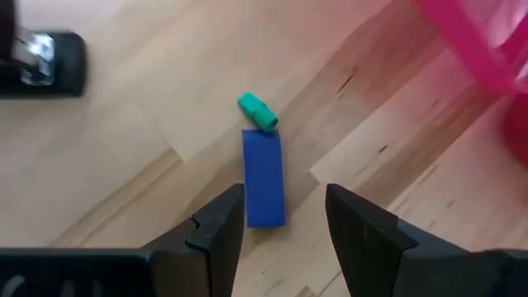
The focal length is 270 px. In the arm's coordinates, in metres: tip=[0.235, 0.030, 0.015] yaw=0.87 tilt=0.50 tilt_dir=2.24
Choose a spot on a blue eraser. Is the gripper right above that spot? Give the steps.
Blue eraser: at (261, 143)
Where the gripper would land: (279, 195)
Gap right in the picture ≈ -0.010 m
Gap up in the picture ≈ 0.027 m
Picture right, in the arm's axes = (cos(yaw), sin(yaw)) = (cos(0.87), sin(0.87)) = (0.645, 0.764)
Picture up, in the arm's axes = (-sin(yaw), cos(yaw)) = (-0.764, 0.645)
Move = gap right * picture right + gap up * picture up = -0.010 * (0.645, 0.764) + 0.027 * (-0.764, 0.645) = (-0.027, 0.010) m
Target = tip + move = (0.235, 0.030) + (-0.027, 0.010) = (0.208, 0.040) m
Distance to move = sqrt((-0.027)^2 + 0.010^2) = 0.029 m
Lined up (within 0.02 m)? 0.029 >= 0.02, so no
